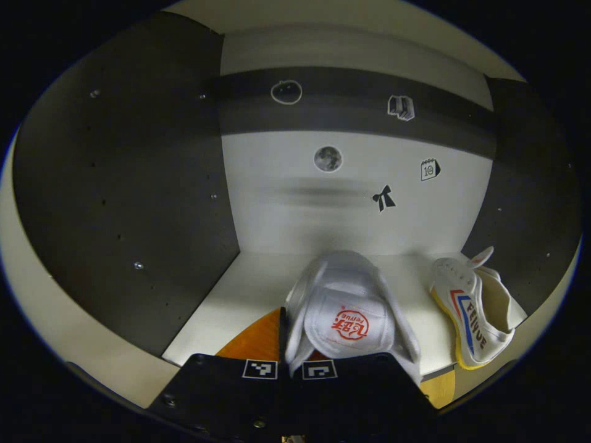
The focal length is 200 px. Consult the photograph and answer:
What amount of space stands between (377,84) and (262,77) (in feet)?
0.52

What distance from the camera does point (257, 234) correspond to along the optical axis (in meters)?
0.34

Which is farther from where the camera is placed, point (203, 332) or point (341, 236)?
point (341, 236)

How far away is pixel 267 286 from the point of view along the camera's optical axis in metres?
0.25

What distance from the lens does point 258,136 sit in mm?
255

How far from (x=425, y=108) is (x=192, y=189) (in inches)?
13.35

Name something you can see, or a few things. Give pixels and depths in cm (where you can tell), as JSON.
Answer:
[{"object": "held shoe", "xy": [349, 307]}, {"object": "shelf", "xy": [250, 289], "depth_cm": 24.2}, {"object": "back wall", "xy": [336, 203], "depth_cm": 30.2}]

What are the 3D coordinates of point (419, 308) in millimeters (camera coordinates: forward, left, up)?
(186, -153, -122)

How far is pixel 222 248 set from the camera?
0.916ft

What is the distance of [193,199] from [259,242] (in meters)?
0.17

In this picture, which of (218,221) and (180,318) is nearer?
(180,318)

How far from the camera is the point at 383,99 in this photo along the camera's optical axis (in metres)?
0.20

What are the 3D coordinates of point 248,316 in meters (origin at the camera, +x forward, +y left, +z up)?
(0.192, 0.052, -0.120)

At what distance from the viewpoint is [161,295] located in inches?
5.47

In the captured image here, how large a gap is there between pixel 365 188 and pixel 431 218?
0.485 feet

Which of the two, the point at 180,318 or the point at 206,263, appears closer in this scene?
the point at 180,318

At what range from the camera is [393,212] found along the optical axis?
29.9 cm

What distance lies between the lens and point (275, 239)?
1.126 ft
